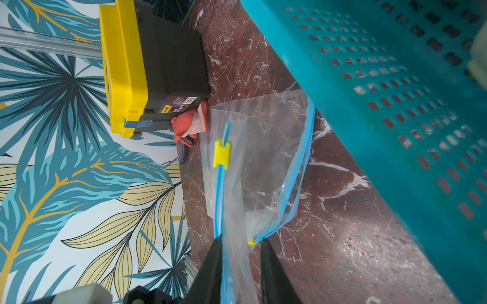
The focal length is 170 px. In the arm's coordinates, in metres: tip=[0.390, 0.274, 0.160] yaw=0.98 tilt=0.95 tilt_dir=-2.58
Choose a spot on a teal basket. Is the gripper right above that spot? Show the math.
Teal basket: at (359, 84)
Spot straight below the gripper: (348, 189)
Gap right in the picture: about 0.032 m
Gap up in the picture: about 0.084 m
Picture right, in the arm's axes = (cos(yaw), sin(yaw)) = (cos(0.98), sin(0.98)) = (0.557, 0.830)
Picture up, in the arm's axes = (-sin(yaw), cos(yaw)) = (-0.830, 0.557)
Move = gap right * picture right + gap up * picture up = 0.032 * (0.557, 0.830) + 0.084 * (-0.830, 0.557) = (-0.052, 0.073) m
New position = tip + move = (0.390, 0.274) + (-0.052, 0.073) = (0.338, 0.347) m
Length of the move = sqrt((-0.052)^2 + 0.073^2) = 0.090 m
Lined up (within 0.02 m)? 0.090 >= 0.02, so no
